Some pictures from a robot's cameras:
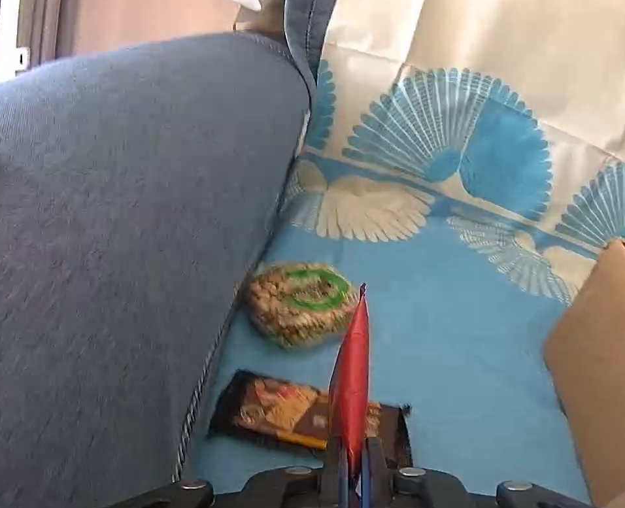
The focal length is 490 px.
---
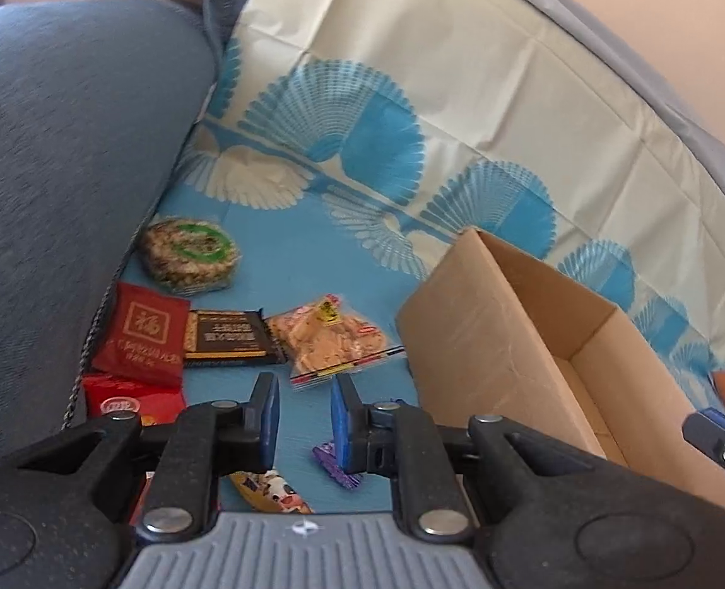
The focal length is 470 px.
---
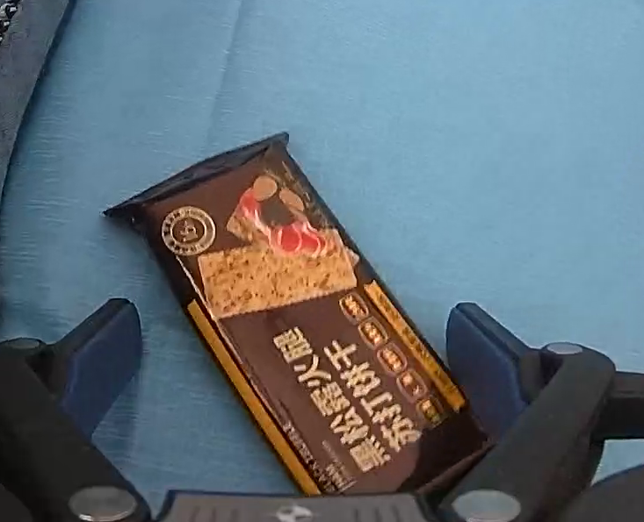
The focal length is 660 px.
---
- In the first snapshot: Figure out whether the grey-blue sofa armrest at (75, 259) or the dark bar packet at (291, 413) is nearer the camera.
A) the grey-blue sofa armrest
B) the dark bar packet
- A) the grey-blue sofa armrest
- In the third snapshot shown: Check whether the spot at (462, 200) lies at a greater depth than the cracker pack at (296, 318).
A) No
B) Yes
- B) Yes
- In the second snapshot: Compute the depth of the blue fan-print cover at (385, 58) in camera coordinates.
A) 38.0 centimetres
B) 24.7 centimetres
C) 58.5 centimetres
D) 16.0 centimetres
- C) 58.5 centimetres
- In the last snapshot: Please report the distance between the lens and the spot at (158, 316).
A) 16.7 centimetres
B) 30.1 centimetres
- A) 16.7 centimetres
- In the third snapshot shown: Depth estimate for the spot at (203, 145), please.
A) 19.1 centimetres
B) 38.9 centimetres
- A) 19.1 centimetres
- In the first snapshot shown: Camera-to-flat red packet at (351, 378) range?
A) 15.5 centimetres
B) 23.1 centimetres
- A) 15.5 centimetres
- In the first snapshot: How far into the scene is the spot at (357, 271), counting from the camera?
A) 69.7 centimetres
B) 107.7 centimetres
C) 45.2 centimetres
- C) 45.2 centimetres
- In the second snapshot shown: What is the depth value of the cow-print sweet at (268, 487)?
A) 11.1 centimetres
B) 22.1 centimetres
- B) 22.1 centimetres
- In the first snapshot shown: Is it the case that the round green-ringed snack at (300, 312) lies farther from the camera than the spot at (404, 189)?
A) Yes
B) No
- B) No
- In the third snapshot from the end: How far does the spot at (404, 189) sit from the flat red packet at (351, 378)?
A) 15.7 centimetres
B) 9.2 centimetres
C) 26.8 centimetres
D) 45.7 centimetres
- D) 45.7 centimetres
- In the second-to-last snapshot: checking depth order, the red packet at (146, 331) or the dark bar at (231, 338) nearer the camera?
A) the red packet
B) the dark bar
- A) the red packet
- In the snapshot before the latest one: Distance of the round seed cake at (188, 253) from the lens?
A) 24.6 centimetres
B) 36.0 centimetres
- B) 36.0 centimetres
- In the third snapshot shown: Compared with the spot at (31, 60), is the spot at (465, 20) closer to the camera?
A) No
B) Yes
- A) No
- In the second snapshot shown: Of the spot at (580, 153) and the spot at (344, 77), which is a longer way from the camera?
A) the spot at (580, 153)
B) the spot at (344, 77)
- A) the spot at (580, 153)
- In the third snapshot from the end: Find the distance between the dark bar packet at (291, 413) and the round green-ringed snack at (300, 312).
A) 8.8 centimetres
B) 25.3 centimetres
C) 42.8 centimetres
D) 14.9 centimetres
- A) 8.8 centimetres
